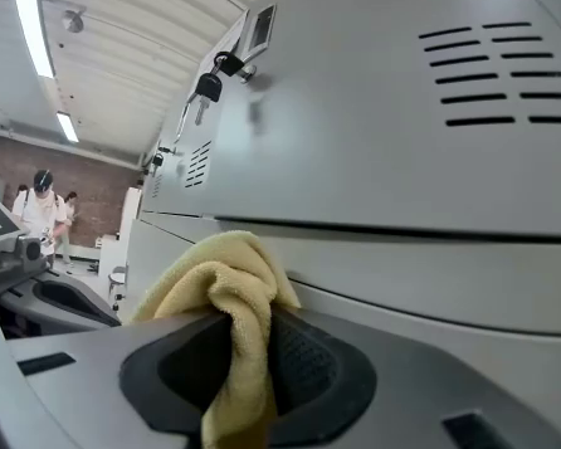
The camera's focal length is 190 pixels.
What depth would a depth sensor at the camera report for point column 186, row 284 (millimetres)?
The z-distance from the camera to point column 186, row 284 is 92 mm.
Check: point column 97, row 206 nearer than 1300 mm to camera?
no
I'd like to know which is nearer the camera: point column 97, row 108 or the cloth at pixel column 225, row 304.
Of point column 97, row 108 and the cloth at pixel column 225, row 304, the one in front from the camera's view is the cloth at pixel column 225, row 304.
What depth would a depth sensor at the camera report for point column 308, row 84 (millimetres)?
The range from the camera to point column 308, row 84 is 108 mm.
